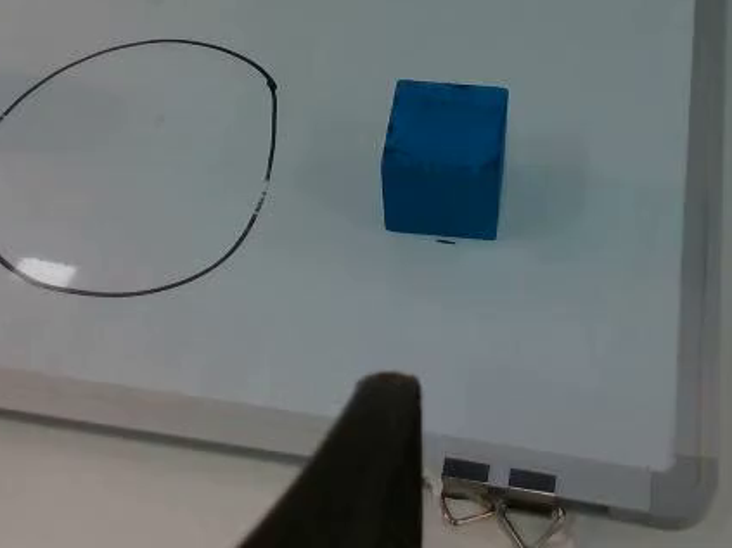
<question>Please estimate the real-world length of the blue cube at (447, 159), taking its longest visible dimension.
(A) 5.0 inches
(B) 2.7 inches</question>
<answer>(B) 2.7 inches</answer>
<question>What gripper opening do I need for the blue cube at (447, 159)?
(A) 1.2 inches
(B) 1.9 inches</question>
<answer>(B) 1.9 inches</answer>
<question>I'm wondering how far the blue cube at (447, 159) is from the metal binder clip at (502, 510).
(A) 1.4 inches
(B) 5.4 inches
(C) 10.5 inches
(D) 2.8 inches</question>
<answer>(B) 5.4 inches</answer>
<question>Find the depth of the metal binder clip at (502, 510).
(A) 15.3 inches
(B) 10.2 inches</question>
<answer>(A) 15.3 inches</answer>
